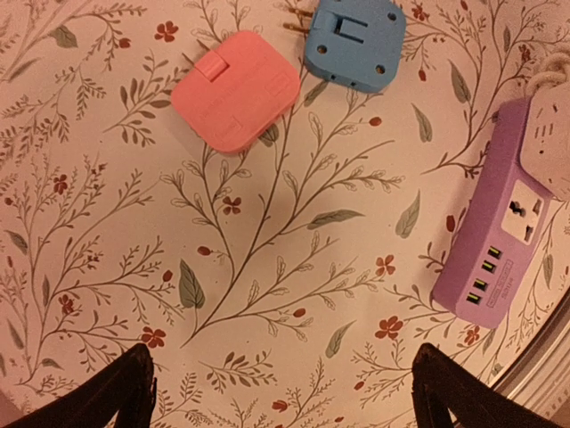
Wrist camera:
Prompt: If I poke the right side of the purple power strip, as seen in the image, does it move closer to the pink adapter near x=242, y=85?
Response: Yes.

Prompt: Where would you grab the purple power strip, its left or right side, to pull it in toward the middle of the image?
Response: Left.

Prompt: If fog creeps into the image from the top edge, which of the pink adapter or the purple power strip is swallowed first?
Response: The pink adapter.

